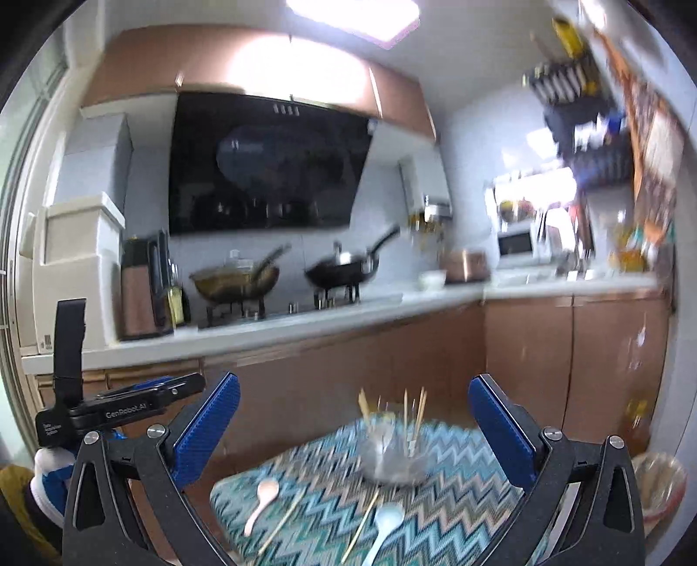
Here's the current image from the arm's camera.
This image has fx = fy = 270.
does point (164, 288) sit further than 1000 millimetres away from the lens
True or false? false
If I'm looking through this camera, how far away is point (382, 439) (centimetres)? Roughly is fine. approx. 50 centimetres
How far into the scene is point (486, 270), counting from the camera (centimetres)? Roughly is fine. approx. 157 centimetres
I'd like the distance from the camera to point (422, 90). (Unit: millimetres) approx. 1280 millimetres
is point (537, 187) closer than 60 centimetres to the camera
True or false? false
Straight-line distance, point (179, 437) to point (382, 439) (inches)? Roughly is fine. approx. 20 inches
